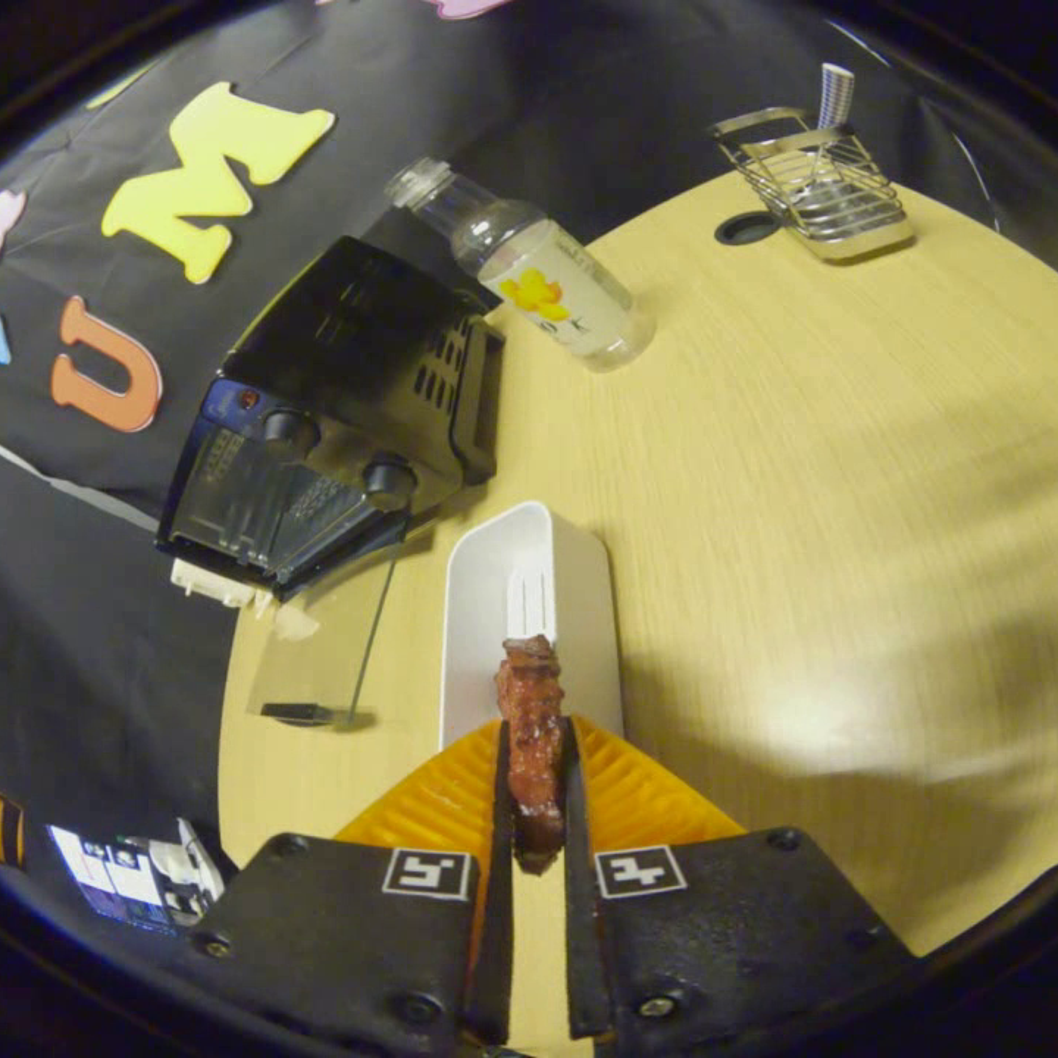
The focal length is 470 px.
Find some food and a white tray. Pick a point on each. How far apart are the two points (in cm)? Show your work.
Food: at (534, 735), depth: about 10.6 cm
White tray: at (481, 588), depth: about 21.5 cm
Gap across the image: about 3.7 cm
Depth gap = 21.5 - 10.6 = 10.9 cm
Total distance = sqrt(gap across the image^2 + depth gap^2) = sqrt(3.7^2 + 10.9^2) = 11.5 cm
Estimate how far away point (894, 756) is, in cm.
9.7
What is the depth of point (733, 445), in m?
0.188
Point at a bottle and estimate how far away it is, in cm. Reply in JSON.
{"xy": [534, 272], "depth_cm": 20.0}
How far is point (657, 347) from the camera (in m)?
0.246
